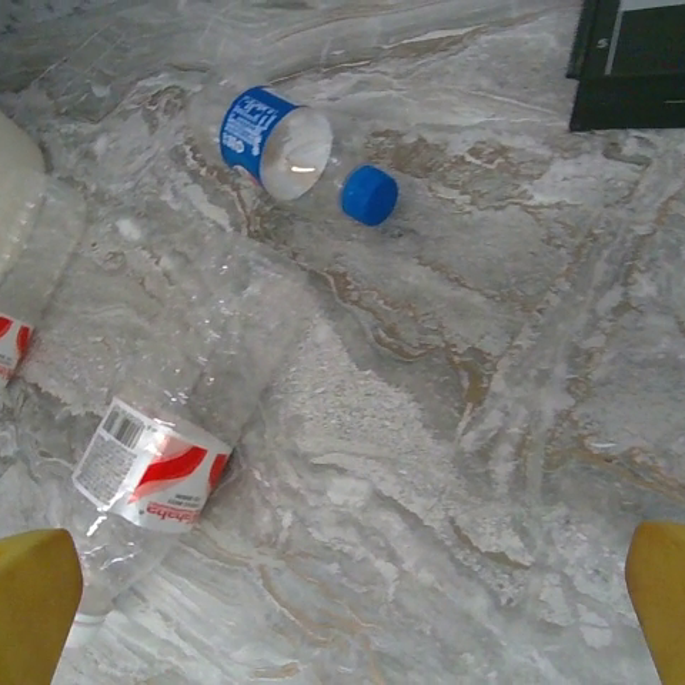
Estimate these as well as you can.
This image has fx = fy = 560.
Check whether the width of the blue cap is under 6 centimetres.
A. Yes
B. No
=> A.
